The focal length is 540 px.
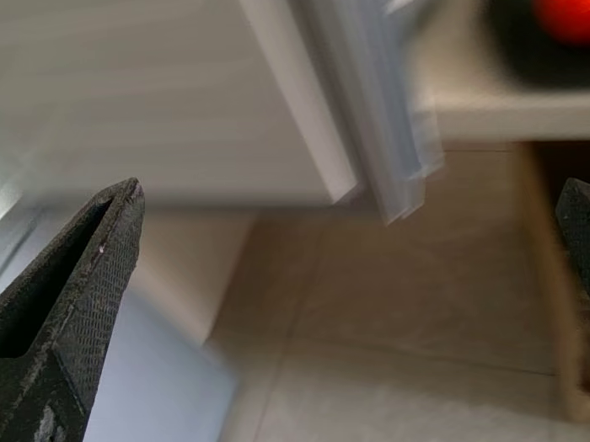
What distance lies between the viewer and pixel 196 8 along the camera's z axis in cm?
35.4

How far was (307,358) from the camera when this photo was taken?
1.296 meters

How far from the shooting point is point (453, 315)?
1.231m

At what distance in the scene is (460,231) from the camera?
1354 millimetres

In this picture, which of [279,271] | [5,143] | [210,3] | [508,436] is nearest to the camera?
[210,3]

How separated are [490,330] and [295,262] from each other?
529mm

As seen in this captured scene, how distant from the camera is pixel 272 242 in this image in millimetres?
1540

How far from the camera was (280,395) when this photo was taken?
1266 mm

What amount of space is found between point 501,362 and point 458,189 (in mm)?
484

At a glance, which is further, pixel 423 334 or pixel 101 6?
pixel 423 334

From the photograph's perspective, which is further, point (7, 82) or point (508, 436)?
point (508, 436)

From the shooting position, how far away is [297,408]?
1.233 meters

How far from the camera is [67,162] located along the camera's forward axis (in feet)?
1.833

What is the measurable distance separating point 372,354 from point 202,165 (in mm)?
866

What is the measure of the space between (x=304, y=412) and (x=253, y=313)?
303 millimetres

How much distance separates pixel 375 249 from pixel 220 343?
0.463 meters

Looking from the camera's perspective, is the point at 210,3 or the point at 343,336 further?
the point at 343,336

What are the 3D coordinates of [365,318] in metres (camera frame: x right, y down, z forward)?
(0.167, 0.233, 1.303)

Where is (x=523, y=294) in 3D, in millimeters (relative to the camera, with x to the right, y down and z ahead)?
(508, 163, 1201)

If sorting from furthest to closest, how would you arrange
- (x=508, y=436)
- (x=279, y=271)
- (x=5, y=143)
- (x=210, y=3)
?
(x=279, y=271)
(x=508, y=436)
(x=5, y=143)
(x=210, y=3)

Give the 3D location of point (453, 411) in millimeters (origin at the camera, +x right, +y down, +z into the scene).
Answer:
(322, 389, 1110)

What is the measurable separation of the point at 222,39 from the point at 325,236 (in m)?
1.133

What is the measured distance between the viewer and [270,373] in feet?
4.288
